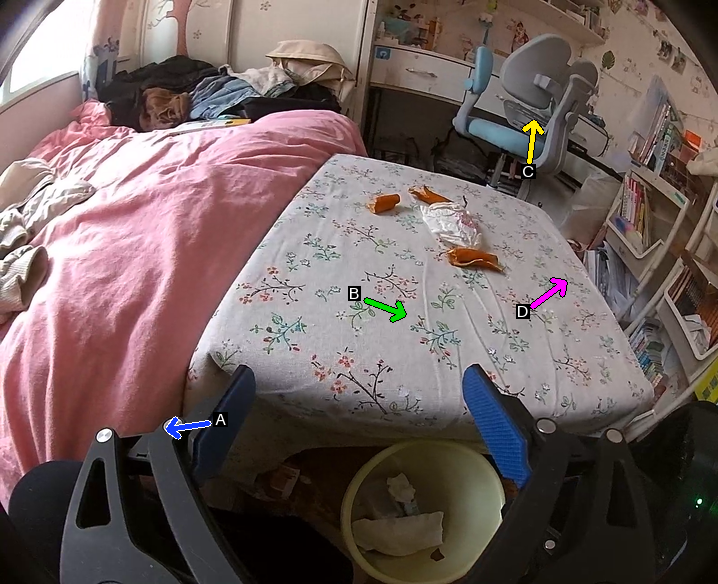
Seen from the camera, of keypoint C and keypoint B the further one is keypoint C.
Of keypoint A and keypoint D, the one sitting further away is keypoint D.
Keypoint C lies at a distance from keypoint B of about 92cm.
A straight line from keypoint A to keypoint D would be 46cm long.
